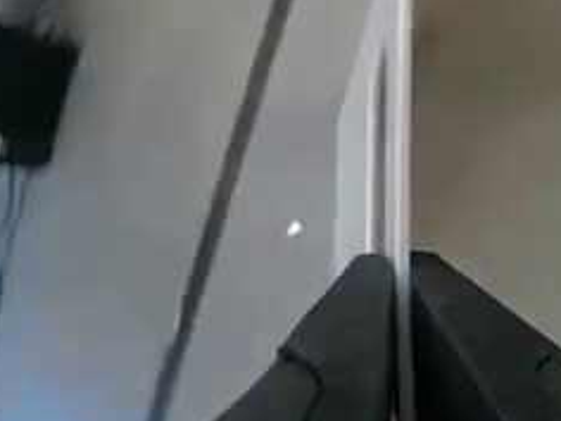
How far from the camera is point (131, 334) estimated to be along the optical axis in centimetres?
230.4

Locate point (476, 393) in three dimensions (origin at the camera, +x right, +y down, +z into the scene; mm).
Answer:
(17, 16, 68)

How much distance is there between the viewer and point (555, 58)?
7.37 inches

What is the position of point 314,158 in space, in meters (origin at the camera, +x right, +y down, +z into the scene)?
(0.084, -0.126, 1.822)

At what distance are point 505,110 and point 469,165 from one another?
1.8 cm

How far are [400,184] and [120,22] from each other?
2.58m

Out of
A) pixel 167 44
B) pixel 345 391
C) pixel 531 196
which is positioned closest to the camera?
pixel 345 391

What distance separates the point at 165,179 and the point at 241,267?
1.407 feet

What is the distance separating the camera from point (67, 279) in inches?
102.37

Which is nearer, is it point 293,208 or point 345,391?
point 345,391

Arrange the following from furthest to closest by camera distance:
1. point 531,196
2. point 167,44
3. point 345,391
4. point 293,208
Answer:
point 167,44 > point 293,208 > point 531,196 > point 345,391

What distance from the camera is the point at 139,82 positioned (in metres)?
2.42

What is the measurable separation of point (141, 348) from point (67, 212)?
0.64 meters

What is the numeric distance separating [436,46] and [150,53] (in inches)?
90.57

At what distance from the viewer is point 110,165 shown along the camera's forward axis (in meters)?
2.48

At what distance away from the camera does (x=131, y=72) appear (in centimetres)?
245.4

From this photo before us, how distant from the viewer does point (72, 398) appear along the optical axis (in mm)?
2488

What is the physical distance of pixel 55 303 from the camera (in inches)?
103.61

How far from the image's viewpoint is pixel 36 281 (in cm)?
274.6

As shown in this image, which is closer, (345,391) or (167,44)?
(345,391)

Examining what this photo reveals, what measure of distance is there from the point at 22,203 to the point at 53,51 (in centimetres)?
58.8

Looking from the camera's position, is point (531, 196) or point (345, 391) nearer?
point (345, 391)

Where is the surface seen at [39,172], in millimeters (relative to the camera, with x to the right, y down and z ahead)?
(-862, -142, 2825)
